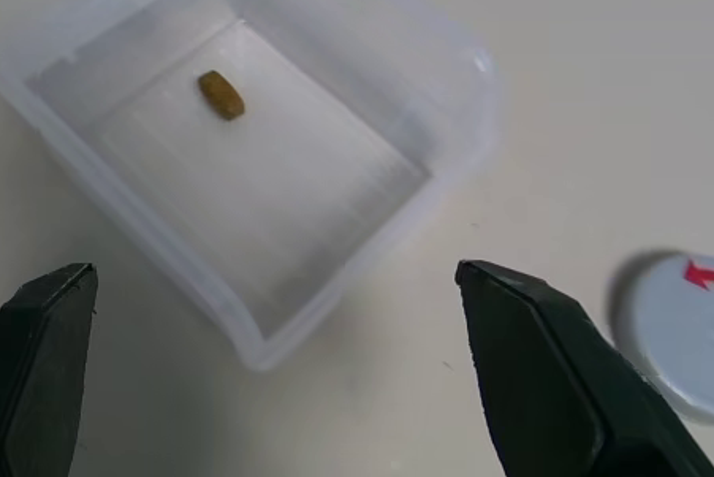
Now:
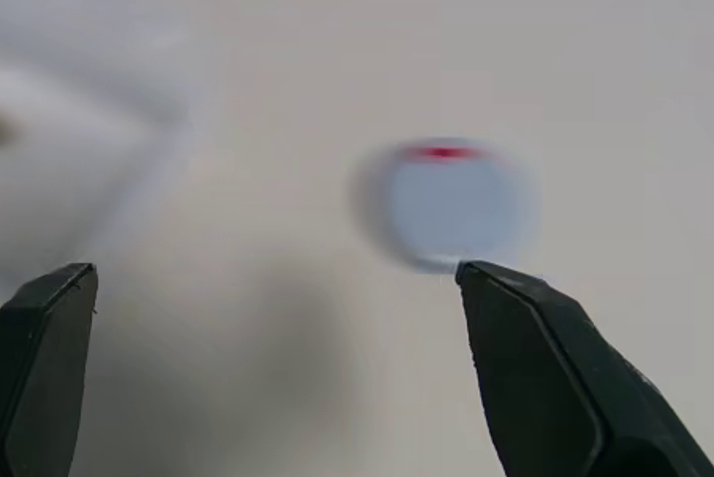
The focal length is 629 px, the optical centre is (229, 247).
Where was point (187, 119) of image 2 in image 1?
[432, 151]
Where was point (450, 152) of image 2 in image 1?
[710, 276]
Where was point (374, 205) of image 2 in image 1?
[616, 310]
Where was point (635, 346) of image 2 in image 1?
out of view
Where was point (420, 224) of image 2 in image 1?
[662, 347]
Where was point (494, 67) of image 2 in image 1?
out of view
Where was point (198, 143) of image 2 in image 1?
[439, 181]
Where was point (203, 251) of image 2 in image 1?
[424, 303]
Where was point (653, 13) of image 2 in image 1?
out of view
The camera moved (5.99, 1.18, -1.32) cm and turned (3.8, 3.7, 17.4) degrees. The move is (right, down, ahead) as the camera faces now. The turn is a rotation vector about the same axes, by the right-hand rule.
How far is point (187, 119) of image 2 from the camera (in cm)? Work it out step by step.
In image 1: (432, 151)
Lens distortion: small
Corrected for the turn = (432, 151) rotated by (-3.8, -3.7, -17.4) degrees = (356, 145)
Parallax in x = 356 - 187 = 169 px
Pixels from centre = 356 - 229 = 127 px
Depth = (focal length × move right - pixels from centre × move ahead) / parallax = (629 × 5.99 - 127 × (-1.32)) / 169 = (3767.71 - (-167.64)) / 169 = 3935.35 / 169 = 23.3 cm
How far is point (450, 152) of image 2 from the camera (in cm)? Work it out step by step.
In image 1: (710, 276)
Lens distortion: small
Corrected for the turn = (710, 276) rotated by (-3.8, -3.7, -17.4) degrees = (642, 182)
Parallax in x = 642 - 450 = 192 px
Pixels from centre = 642 - 229 = 413 px
Depth = (focal length × move right - pixels from centre × move ahead) / parallax = (629 × 5.99 - 413 × (-1.32)) / 192 = (3767.71 - (-545.16)) / 192 = 4312.87 / 192 = 22.5 cm
